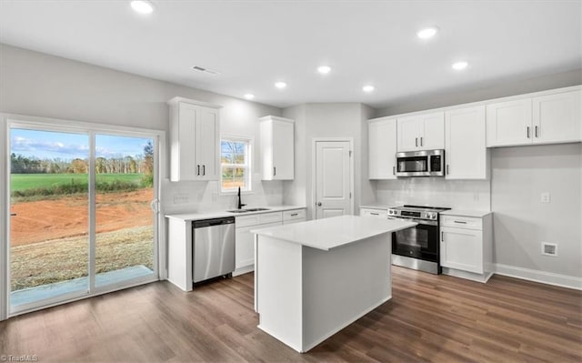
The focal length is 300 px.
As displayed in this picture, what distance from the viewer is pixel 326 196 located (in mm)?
5426

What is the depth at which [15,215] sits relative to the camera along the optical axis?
3164mm

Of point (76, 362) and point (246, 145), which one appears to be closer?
point (76, 362)

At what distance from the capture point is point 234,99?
199 inches

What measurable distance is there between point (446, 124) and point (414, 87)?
76 cm

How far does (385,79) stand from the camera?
4.16m

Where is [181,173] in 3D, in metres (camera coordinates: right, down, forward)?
(-1.50, -0.11, 4.10)

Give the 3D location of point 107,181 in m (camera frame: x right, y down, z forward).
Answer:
(-2.32, 0.00, 3.81)

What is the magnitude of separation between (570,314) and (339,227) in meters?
2.56

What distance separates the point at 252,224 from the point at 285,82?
2.13m

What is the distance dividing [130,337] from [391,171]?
4.43 m

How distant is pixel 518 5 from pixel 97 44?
3855 mm

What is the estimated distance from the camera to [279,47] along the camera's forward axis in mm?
3162

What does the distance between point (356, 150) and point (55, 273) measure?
15.2 feet

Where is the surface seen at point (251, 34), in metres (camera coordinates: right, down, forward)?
(-0.38, -1.40, 2.86)

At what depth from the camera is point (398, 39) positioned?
117 inches

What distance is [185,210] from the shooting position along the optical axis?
4445 millimetres

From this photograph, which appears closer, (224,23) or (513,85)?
(224,23)

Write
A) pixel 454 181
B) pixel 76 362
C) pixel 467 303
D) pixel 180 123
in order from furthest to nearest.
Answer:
pixel 454 181, pixel 180 123, pixel 467 303, pixel 76 362

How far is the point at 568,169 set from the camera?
12.7 ft

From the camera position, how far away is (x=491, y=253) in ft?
14.5

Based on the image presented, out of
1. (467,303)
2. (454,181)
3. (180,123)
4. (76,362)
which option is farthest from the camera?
(454,181)

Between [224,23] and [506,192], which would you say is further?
[506,192]
